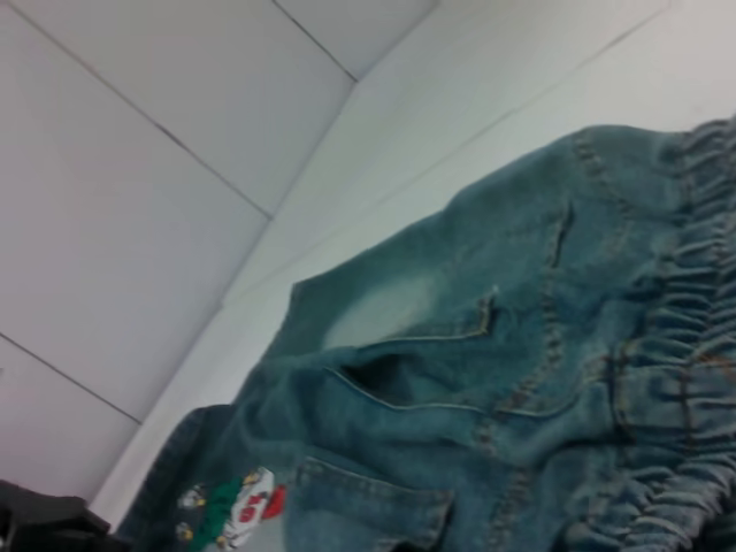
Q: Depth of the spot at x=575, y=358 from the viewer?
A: 29.4 cm
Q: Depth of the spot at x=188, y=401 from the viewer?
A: 81.6 cm
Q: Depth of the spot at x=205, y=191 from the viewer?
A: 108.1 cm
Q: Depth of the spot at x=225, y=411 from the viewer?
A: 58.9 cm
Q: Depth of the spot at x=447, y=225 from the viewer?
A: 47.4 cm
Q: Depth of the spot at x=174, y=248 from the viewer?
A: 102.7 cm
